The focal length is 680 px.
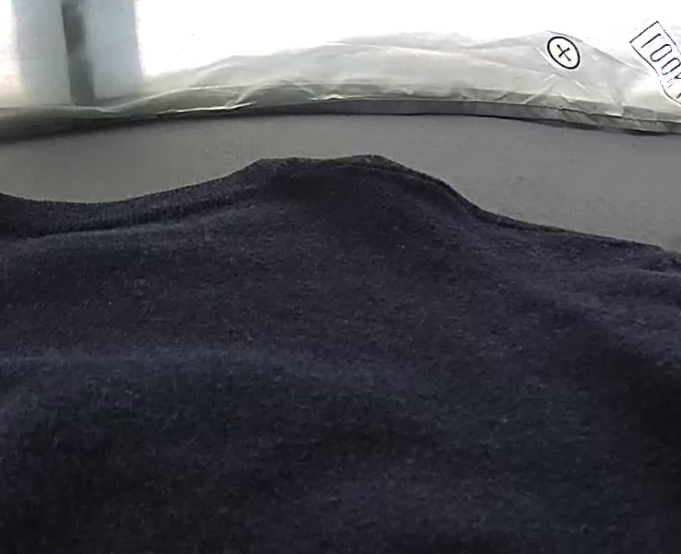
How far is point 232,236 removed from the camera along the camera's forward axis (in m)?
0.290

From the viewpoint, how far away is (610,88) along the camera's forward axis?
20.54 inches

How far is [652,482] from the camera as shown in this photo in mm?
195

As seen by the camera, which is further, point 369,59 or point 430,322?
point 369,59

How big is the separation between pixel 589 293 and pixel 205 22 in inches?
12.14

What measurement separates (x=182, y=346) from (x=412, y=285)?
0.096 meters

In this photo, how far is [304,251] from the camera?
0.933 feet

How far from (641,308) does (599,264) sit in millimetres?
37

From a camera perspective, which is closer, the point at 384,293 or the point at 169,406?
the point at 169,406

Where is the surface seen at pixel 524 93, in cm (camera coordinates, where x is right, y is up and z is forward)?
(14.3, 14.6, 50.6)

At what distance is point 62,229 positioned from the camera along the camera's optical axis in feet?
0.973

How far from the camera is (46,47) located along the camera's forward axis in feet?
1.372

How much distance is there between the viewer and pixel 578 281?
0.941ft

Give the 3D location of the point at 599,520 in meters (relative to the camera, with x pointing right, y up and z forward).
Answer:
(0.079, -0.068, 0.183)

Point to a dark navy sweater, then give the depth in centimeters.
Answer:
(247,363), 21.5 centimeters

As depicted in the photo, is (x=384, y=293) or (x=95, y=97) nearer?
(x=384, y=293)

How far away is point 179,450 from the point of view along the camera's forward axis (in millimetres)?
184

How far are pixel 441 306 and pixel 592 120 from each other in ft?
1.086
